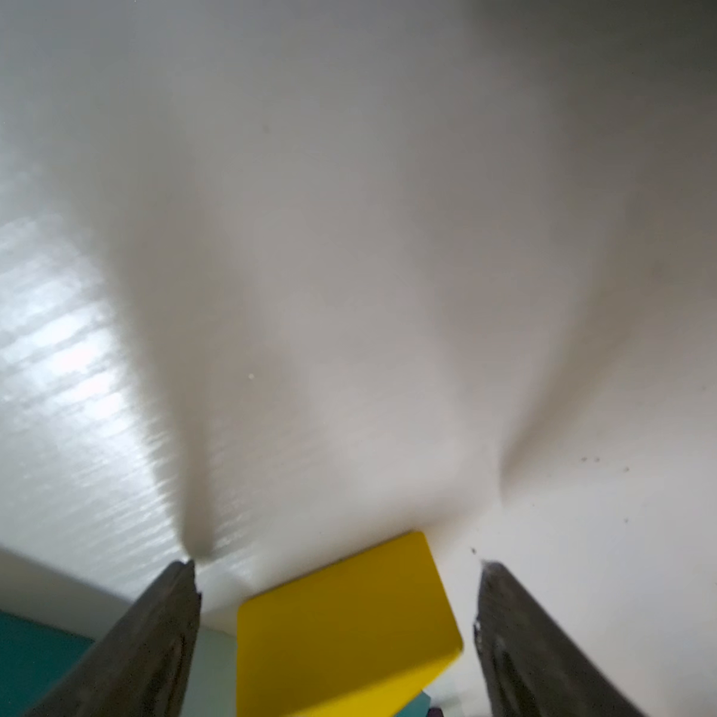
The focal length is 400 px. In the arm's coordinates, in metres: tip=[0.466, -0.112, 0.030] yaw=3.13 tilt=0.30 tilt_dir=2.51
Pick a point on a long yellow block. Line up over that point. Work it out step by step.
Long yellow block: pixel (348, 638)
Where the gripper would land: (325, 532)
Error right in the picture ~ 0.001 m
Error up in the picture ~ -0.010 m
Picture right, in the arm's axes = (cos(yaw), sin(yaw)) = (cos(3.13), sin(3.13)) = (-1.000, 0.012)
Picture up, in the arm's axes = (-sin(yaw), cos(yaw)) = (-0.012, -1.000)
Move = error right * picture right + error up * picture up = 0.001 * (-1.000, 0.012) + (-0.010) * (-0.012, -1.000) = (-0.001, 0.010) m
New position = tip + move = (0.466, -0.112) + (-0.001, 0.010) = (0.465, -0.102) m
Length of the move = sqrt((-0.001)**2 + 0.010**2) = 0.010 m
Lined up before the move (within 0.02 m)? 0.010 < 0.02, so yes
